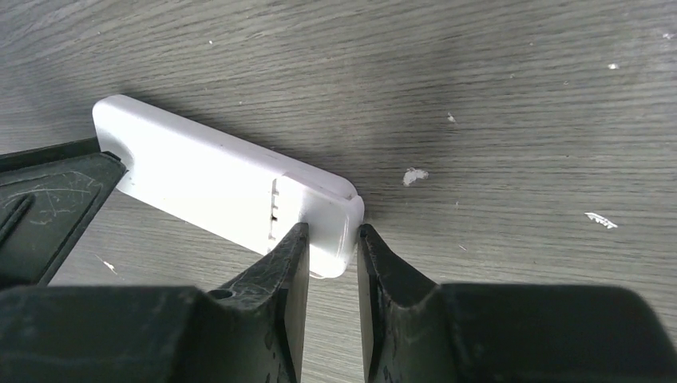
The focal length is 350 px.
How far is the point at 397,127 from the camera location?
0.420ft

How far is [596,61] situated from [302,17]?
92 millimetres

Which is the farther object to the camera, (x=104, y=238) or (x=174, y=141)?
(x=104, y=238)

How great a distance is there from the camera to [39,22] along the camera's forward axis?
16.9 centimetres

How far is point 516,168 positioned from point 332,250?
78mm

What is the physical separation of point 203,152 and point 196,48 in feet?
0.142

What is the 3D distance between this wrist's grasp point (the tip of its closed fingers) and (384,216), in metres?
0.023

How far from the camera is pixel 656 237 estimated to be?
11.4 centimetres

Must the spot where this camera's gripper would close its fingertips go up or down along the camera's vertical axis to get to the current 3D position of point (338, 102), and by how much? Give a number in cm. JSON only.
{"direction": "up", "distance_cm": 5.1}

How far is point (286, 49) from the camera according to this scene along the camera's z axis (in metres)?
0.128

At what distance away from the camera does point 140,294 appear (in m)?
0.034

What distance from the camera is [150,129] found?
0.155m

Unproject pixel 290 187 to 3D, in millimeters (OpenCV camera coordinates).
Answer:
(-20, -2, 141)

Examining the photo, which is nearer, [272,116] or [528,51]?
[528,51]

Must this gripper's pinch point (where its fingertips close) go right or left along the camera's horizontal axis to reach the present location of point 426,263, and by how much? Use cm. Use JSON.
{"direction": "right", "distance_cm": 4.2}

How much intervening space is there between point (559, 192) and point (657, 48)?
4.8 cm

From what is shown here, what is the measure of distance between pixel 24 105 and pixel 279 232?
190 millimetres

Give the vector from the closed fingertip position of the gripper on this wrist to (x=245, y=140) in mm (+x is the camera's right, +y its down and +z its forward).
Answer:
(-41, -41, 9)

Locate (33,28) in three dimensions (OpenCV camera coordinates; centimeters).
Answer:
(-15.4, -8.3, 17.2)

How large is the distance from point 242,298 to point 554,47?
106mm

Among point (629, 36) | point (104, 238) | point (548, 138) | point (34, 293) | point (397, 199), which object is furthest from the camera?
point (104, 238)

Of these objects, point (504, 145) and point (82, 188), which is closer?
point (504, 145)

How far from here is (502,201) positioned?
5.03 inches

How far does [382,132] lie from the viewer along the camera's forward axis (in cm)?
13.1

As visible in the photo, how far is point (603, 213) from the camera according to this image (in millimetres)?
117

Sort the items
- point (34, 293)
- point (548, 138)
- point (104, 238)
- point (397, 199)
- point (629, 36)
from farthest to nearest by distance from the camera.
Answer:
point (104, 238) > point (397, 199) > point (548, 138) > point (629, 36) > point (34, 293)

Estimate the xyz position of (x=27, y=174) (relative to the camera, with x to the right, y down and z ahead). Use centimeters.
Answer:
(-13.1, -0.8, 14.2)
